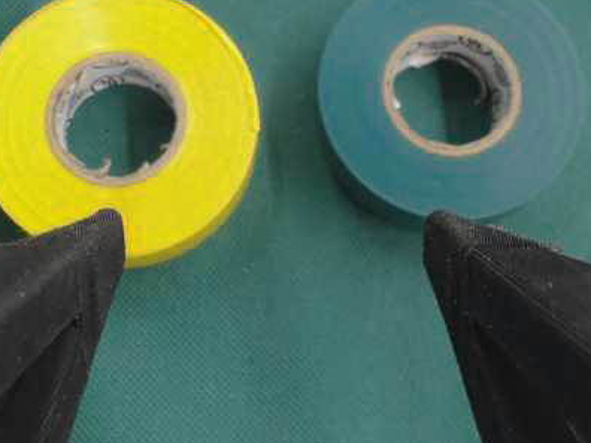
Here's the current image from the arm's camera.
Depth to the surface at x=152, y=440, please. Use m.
The estimated depth of the surface at x=152, y=440 from the camera is 0.243m.
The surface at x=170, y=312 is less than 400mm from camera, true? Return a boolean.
True
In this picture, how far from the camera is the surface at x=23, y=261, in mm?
The camera is separated from the surface at x=23, y=261 by 128mm.
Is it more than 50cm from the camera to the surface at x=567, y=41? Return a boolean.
False
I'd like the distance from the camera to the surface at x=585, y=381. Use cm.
Measured from the camera, the surface at x=585, y=381 is 9.8cm away.
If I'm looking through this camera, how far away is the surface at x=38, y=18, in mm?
Seen from the camera, the surface at x=38, y=18 lies at a depth of 245mm.
